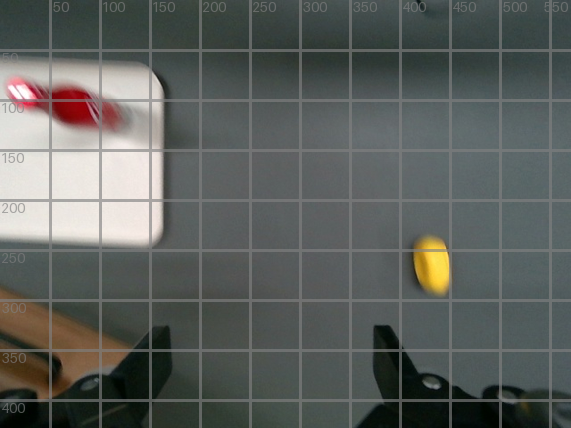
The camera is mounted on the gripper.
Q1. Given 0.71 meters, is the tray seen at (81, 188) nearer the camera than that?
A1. yes

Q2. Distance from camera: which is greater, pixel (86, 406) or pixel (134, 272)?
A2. Pixel (134, 272) is the more distant one.

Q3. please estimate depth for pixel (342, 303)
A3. About 0.565 meters from the camera.

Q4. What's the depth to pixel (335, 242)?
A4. Maybe 0.551 meters.

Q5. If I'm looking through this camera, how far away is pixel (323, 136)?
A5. The camera is 0.528 meters from pixel (323, 136).

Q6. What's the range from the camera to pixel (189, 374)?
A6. Looks like 0.574 meters.

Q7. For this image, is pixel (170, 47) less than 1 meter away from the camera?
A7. yes

